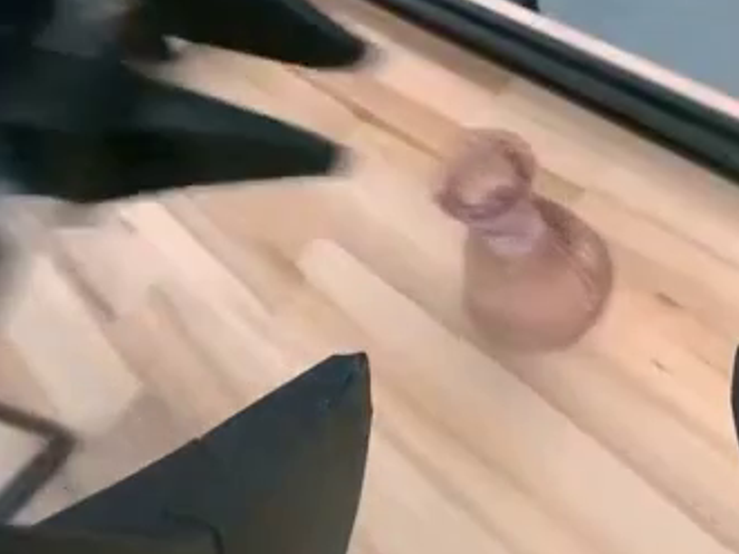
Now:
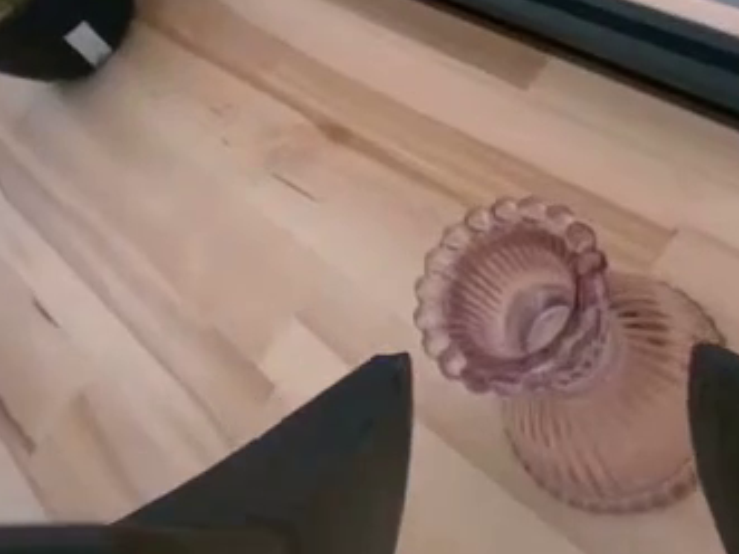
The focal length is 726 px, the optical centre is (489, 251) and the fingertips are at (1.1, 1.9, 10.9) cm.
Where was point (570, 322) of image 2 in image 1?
[509, 203]
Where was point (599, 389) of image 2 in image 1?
[523, 260]
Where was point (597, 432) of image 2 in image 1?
[519, 291]
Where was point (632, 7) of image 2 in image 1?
[578, 52]
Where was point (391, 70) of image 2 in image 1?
[405, 76]
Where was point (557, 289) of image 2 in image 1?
[509, 180]
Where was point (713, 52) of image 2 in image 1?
[629, 87]
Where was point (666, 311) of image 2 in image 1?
[574, 233]
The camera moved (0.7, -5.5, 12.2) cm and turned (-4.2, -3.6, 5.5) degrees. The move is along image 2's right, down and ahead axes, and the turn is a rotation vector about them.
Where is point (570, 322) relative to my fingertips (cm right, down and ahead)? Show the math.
In image 1: (509, 203)
Lens distortion: small
Corrected for the turn = (509, 203) rotated by (4.2, 3.6, -5.5) degrees = (548, 145)
Disparity in y = 145 - 322 = -177 px
Pixels from centre = 145 - 251 = -106 px
Depth = (focal length · move down - pixels from centre · move ahead) / disparity = (726 · (-5.5) - (-106) · 12.2) / (-177) = (-3993 - (-1293.2)) / (-177) = -2699.8 / (-177) = 15.3 cm
Right of the camera = (x - centre x) · depth / focal length = (570 - 489) · 15.3 / 726 = 1.7 cm
Down from the camera = (y - centre y) · depth / focal length = (322 - 251) · 15.3 / 726 = 1.5 cm
From the fingertips = (right, down, depth) - fingertips = (1.7, 1.5, 15.3) - (1.1, 1.9, 10.9) = (0.6, -0.4, 4.4) cm
Would closing now pinch that exact spot? no
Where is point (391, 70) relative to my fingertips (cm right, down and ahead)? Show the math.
In image 1: (405, 76)
Lens distortion: small
Corrected for the turn = (405, 76) rotated by (4.2, 3.6, -5.5) degrees = (431, 27)
Disparity in y = 27 - 70 = -43 px
Pixels from centre = 27 - 251 = -224 px
Depth = (focal length · move down - pixels from centre · move ahead) / disparity = (726 · (-5.5) - (-224) · 12.2) / (-43) = (-3993 - (-2732.8)) / (-43) = -1260.2 / (-43) = 29.3 cm
Right of the camera = (x - centre x) · depth / focal length = (391 - 489) · 29.3 / 726 = -4.0 cm
Down from the camera = (y - centre y) · depth / focal length = (70 - 251) · 29.3 / 726 = -7.3 cm
From the fingertips = (right, down, depth) - fingertips = (-4.0, -7.3, 29.3) - (1.1, 1.9, 10.9) = (-5.1, -9.2, 18.4) cm
Would closing now pinch that exact spot? no
